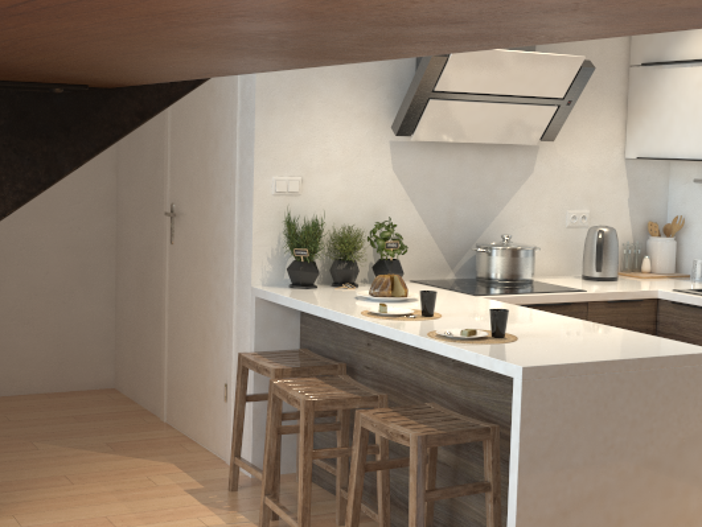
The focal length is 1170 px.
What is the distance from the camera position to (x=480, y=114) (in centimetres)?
540

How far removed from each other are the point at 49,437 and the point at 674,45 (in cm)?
362

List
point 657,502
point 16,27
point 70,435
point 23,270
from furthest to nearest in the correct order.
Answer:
point 23,270
point 70,435
point 657,502
point 16,27

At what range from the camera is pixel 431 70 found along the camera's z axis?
16.7 feet

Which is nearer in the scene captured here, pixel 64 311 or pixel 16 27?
pixel 16 27

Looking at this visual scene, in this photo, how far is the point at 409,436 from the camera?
3.62m

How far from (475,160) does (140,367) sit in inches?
88.7

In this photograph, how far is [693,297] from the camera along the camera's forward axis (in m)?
5.27

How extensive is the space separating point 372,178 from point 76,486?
1.88 m

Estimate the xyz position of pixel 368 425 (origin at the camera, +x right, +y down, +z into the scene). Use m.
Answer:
(0.06, 0.53, 3.83)

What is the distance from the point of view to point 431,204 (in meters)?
5.53

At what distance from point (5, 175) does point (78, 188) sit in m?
5.93

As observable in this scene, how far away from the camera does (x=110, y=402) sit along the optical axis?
660 centimetres

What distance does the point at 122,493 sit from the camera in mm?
4907

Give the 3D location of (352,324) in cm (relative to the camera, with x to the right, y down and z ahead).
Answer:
(0, 22, 432)

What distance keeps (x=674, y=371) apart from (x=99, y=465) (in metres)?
2.76

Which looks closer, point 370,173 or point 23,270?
point 370,173

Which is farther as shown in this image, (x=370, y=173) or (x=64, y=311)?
(x=64, y=311)

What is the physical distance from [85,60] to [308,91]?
15.0ft

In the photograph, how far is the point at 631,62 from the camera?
5999mm

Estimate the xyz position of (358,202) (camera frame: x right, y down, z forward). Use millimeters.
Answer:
(36, -278, 5348)

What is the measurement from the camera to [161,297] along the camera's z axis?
6.18 meters

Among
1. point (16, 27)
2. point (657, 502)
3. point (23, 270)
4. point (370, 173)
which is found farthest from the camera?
point (23, 270)
